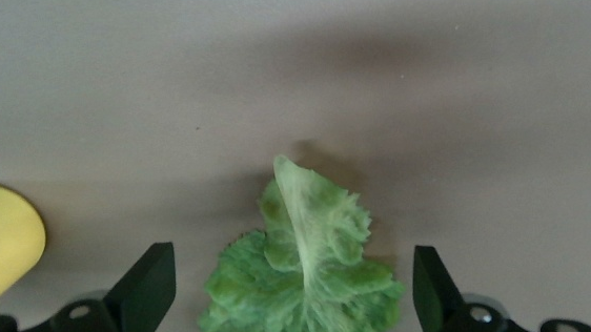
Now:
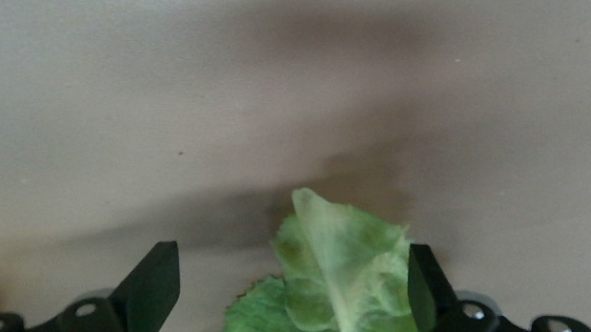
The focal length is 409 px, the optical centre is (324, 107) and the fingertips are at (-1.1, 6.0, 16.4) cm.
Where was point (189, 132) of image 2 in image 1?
[205, 114]
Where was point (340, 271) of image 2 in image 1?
[304, 221]
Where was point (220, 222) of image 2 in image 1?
[220, 185]
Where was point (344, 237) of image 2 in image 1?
[307, 194]
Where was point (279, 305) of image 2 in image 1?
[260, 253]
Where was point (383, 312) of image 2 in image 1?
[337, 261]
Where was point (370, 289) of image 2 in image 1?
[327, 240]
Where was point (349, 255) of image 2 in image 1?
[310, 209]
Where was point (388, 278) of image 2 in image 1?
[341, 234]
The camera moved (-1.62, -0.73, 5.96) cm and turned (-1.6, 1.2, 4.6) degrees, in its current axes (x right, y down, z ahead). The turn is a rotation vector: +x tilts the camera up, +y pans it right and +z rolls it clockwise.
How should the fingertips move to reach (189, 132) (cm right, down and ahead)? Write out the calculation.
Same point in image 1: (205, 114)
Lens distortion: small, but the shift is too small to rely on once the turn is undone
Estimated depth ≈ 16.3 cm
Right of the camera = (x - centre x) * depth / focal length = (189 - 324) * 16.3 / 409 = -5.4 cm
Down from the camera = (y - centre y) * depth / focal length = (132 - 107) * 16.3 / 409 = 1.0 cm
Offset = (right, down, depth) - fingertips = (-5.4, 1.0, 16.3) - (-1.1, 6.0, 16.4) = (-4.3, -5.0, -0.1) cm
Between the fingers? no
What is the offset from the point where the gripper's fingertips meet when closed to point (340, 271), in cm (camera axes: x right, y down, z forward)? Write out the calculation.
Same point in image 1: (304, 221)
Lens distortion: small
With the camera's turn undone = (304, 221) rotated by (1.6, -1.2, -4.6) degrees = (304, 210)
Shift in y = 210 - 271 = -61 px
Pixels from centre = 210 - 107 = 103 px
Depth = (focal length * move down - pixels from centre * move ahead) / shift = (409 * (-0.73) - 103 * 5.96) / (-61) = (-298.57 - 613.88) / (-61) = -912.45 / (-61) = 15.0 cm
Right of the camera = (x - centre x) * depth / focal length = (340 - 324) * 15.0 / 409 = 0.6 cm
Down from the camera = (y - centre y) * depth / focal length = (271 - 107) * 15.0 / 409 = 6.0 cm
Offset = (right, down, depth) - fingertips = (0.6, 6.0, 15.0) - (-1.1, 6.0, 16.4) = (1.7, 0.0, -1.4) cm
Between the fingers? yes
